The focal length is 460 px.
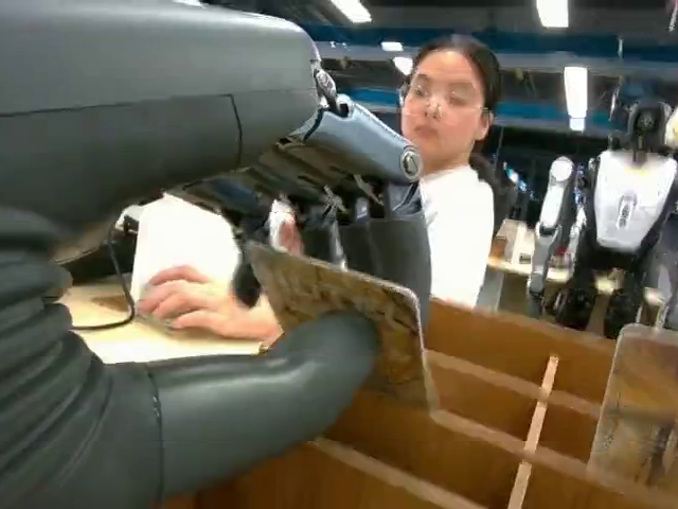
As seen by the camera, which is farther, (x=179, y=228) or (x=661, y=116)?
(x=661, y=116)

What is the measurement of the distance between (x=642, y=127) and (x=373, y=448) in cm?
193.1

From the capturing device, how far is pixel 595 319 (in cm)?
175.3

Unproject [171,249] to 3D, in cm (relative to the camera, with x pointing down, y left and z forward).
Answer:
(-0.5, 18.5, 52.5)

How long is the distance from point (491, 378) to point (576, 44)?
3475mm

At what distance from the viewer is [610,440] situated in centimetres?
11.9

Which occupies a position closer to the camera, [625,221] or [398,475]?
[398,475]

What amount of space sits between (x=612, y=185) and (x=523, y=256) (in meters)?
1.019

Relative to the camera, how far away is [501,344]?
0.173 meters

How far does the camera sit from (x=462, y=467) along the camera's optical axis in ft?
0.430

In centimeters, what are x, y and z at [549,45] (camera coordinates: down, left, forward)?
(-144.0, -144.3, 297.3)

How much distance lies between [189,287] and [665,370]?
44.2 centimetres

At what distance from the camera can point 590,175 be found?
1641 millimetres

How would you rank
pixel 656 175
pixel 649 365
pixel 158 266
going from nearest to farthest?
pixel 649 365 → pixel 158 266 → pixel 656 175

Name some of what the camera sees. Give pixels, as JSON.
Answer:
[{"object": "patterned card", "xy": [397, 337]}]

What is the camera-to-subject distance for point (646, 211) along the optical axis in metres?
1.510

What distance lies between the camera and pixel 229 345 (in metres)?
0.474

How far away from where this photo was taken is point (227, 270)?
59.6 centimetres
